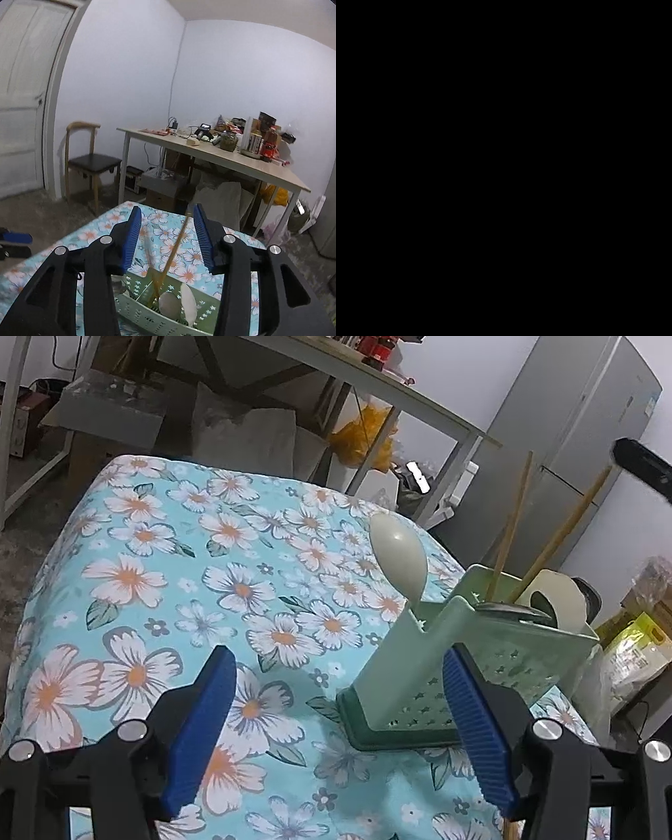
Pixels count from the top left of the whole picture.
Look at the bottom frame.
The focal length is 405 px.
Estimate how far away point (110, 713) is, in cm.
19.3
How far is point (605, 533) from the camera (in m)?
2.094
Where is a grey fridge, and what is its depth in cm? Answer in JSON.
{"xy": [569, 430], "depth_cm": 175.6}
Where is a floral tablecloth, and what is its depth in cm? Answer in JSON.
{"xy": [181, 595], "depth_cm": 31.1}
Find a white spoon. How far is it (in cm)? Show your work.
Pixel: (398, 549)
Endpoints: (374, 513), (423, 590)
Span in pixels = sqrt((423 - 374)^2 + (590 - 513)^2) = 91 px
True span ≈ 5.9 cm
Distance from the camera = focal length * true span / span in pixels = 405 * 5.9 / 91 = 26.3 cm
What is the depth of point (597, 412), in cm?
171.0
